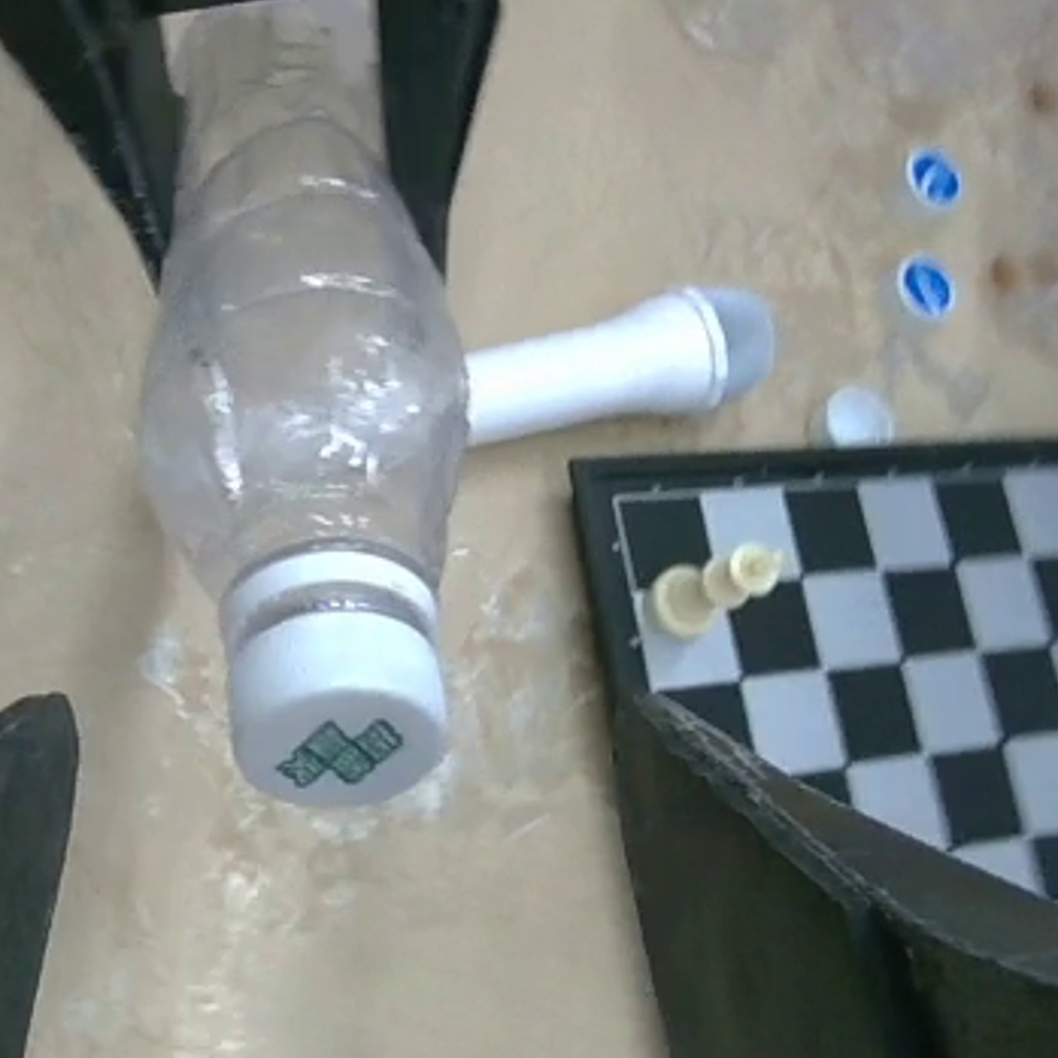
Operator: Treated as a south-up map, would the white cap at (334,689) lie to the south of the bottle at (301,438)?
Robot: no
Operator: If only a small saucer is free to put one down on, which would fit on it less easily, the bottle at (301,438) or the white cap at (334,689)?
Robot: the bottle
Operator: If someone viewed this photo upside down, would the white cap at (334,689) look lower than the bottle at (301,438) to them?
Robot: no
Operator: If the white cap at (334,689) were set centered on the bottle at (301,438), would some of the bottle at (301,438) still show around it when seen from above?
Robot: yes
